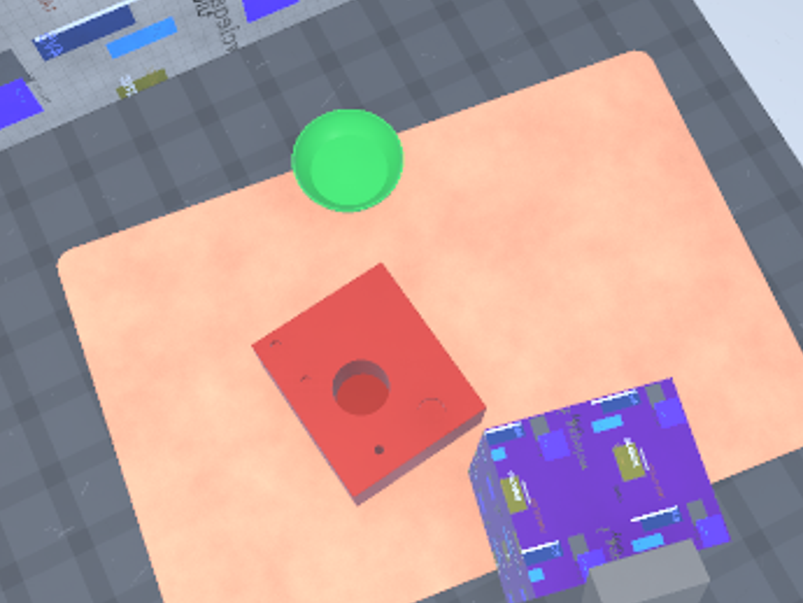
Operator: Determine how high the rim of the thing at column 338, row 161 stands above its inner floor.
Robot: 1.8 centimetres
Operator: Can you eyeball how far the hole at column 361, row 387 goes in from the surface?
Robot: 3.8 centimetres
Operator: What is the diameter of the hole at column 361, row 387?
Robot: 3.9 centimetres
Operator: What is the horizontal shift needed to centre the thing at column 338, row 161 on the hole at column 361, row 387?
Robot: 18.4 centimetres
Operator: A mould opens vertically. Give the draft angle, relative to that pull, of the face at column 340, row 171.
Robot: 90 deg
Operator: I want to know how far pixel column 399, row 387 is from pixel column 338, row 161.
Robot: 20.1 centimetres
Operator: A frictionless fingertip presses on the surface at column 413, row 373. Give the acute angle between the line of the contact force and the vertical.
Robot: 0 deg
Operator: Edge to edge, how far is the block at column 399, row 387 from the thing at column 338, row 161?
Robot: 5.4 centimetres
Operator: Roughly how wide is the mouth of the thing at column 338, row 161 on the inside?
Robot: 8.2 centimetres
